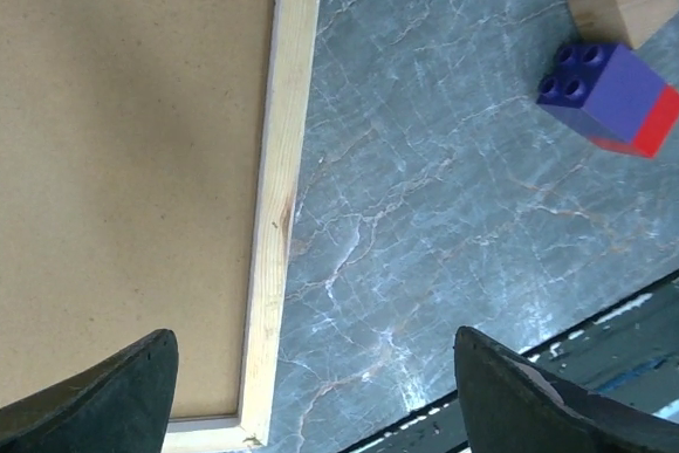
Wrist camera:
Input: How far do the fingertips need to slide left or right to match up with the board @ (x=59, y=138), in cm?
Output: 10.0 centimetres left
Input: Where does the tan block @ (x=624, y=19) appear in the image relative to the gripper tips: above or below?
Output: above
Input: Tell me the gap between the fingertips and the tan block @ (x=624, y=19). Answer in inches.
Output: about 8.0 inches
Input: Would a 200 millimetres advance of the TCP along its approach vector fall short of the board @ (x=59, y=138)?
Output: no
